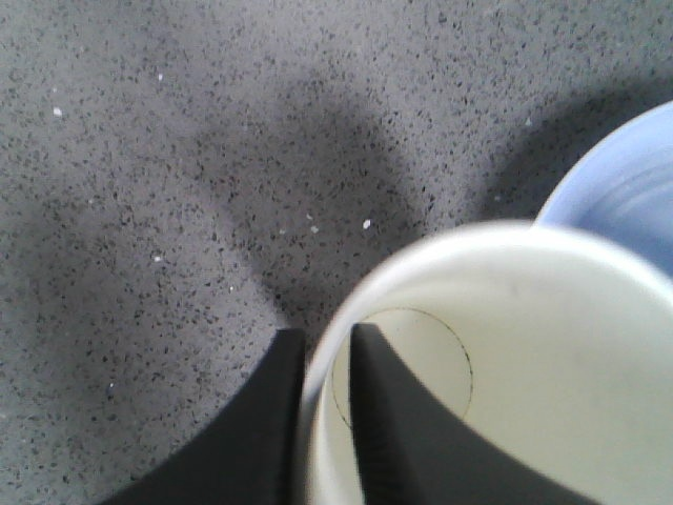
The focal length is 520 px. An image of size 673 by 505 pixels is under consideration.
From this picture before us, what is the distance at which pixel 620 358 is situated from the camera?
119mm

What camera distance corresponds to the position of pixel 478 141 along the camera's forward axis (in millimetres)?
235

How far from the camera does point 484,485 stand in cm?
6.2

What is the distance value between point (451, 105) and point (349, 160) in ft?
0.174

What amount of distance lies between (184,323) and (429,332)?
0.102 metres

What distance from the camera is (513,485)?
62 millimetres

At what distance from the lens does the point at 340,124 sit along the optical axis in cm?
23.7

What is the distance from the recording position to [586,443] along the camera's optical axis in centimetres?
13.4

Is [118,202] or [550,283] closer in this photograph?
[550,283]

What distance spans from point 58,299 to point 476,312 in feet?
0.562

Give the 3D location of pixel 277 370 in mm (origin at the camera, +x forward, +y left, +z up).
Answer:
(94, 8, -26)

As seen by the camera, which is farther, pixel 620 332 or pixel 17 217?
pixel 17 217

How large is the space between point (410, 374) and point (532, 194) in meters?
0.164

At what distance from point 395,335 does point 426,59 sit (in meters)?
0.126

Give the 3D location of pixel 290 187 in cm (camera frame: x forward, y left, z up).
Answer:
(23.2, 1.5, 1.8)

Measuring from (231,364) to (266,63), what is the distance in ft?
0.449

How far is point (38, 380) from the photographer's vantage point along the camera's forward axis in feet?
0.716

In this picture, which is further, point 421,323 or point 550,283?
point 421,323

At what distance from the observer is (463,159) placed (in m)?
0.233

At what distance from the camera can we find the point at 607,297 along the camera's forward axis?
10.8cm

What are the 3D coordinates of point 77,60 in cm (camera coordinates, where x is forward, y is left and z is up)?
(24.9, 11.7, 8.0)
